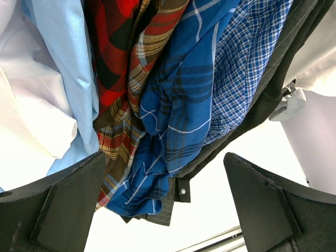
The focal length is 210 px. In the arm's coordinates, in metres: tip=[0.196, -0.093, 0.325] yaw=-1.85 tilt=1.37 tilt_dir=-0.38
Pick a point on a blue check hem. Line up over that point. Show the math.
Blue check hem: pixel (158, 174)
Going straight down, the gripper lands at: (94, 203)
Error right in the picture: about 0.115 m
Error up in the picture: about 0.063 m
Picture right, in the arm's axes = (cos(yaw), sin(yaw)) = (cos(-1.85), sin(-1.85)) = (-0.276, -0.961)
Picture up, in the arm's axes = (-sin(yaw), cos(yaw)) = (0.961, -0.276)
Move = error right * picture right + error up * picture up = 0.115 * (-0.276, -0.961) + 0.063 * (0.961, -0.276) = (0.029, -0.128) m
Goal = tip + move = (0.196, -0.093) + (0.029, -0.128) = (0.225, -0.221) m
Distance to move = sqrt(0.029^2 + (-0.128)^2) = 0.131 m
Already lined up (within 0.02 m)? 0.131 >= 0.02, so no
